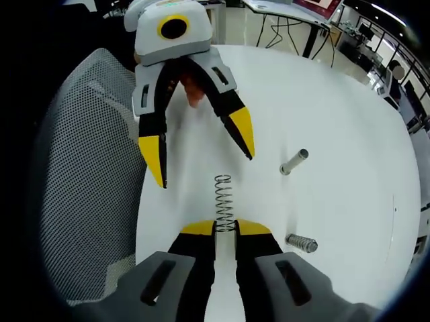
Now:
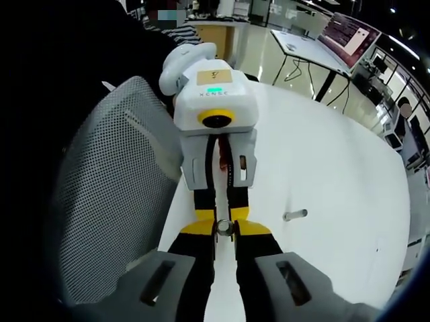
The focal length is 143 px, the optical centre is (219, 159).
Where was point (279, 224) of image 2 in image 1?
[277, 181]
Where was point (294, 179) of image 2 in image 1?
[286, 127]
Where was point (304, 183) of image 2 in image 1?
[299, 131]
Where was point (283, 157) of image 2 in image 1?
[270, 106]
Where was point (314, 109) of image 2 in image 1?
[298, 63]
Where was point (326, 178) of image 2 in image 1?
[324, 126]
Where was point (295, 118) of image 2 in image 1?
[278, 70]
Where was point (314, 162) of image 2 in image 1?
[306, 110]
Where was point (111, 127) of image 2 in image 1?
[80, 101]
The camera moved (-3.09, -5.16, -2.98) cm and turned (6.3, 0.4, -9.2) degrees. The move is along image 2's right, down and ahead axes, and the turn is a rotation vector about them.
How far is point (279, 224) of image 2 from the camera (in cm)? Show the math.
In image 1: (277, 181)
Lens distortion: too large to triangulate
Depth ≈ 21.4 cm
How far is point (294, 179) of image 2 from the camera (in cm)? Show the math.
In image 1: (286, 127)
Lens distortion: too large to triangulate
Depth ≈ 25.4 cm
